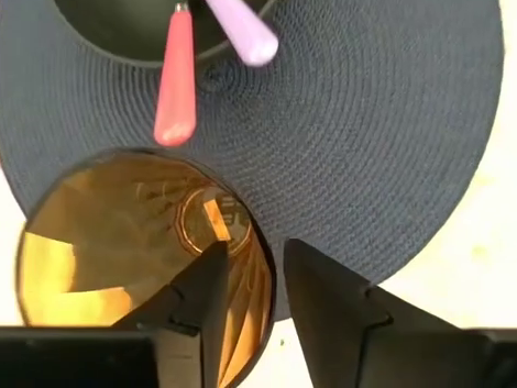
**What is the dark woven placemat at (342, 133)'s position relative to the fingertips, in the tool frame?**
Right 75 millimeters, up 7 millimeters, forward 153 millimeters

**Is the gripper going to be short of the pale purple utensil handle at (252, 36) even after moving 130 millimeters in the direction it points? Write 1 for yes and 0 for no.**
0

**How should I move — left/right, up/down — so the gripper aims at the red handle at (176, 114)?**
Left 30 millimeters, up 33 millimeters

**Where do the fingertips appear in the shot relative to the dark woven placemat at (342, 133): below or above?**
Below

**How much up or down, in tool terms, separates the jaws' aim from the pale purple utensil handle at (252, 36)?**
Up 65 millimeters

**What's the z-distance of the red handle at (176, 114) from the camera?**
153 millimeters

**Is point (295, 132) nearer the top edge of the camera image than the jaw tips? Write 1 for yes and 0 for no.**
1

